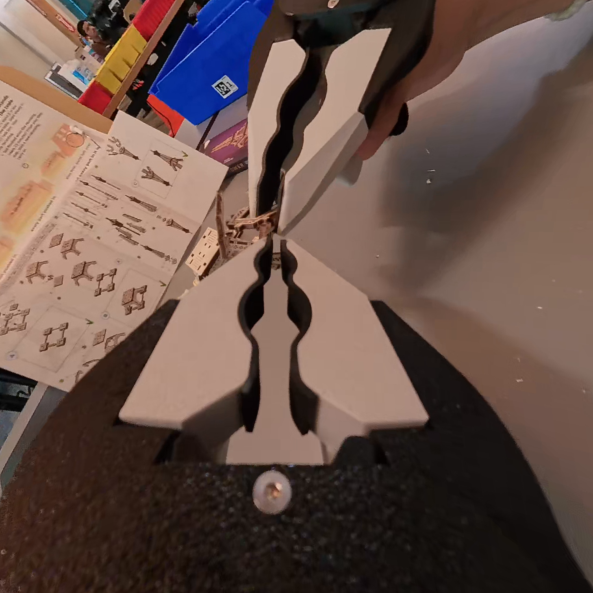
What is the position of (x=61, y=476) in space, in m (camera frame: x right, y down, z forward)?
(-0.041, 0.031, 0.055)

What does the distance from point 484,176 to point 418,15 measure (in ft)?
0.375

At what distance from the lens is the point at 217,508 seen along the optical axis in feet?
0.163

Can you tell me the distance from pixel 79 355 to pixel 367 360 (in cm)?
38.1

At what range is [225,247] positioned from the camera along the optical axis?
155 mm

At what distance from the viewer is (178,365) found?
75 mm

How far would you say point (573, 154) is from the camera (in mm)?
186

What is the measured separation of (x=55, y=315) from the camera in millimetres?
350

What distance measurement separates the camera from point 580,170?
181 millimetres

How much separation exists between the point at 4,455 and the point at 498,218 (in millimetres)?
736

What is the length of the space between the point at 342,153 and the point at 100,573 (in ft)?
0.494

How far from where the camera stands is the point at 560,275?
168mm

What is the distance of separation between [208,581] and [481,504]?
44 millimetres

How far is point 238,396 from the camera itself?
7.0 cm

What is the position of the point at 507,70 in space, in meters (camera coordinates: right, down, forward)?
(0.153, -0.167, 0.233)

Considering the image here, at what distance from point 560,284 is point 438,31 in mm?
151

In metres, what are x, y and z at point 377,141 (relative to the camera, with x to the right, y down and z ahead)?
(0.045, -0.089, 0.179)

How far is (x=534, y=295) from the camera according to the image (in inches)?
6.73
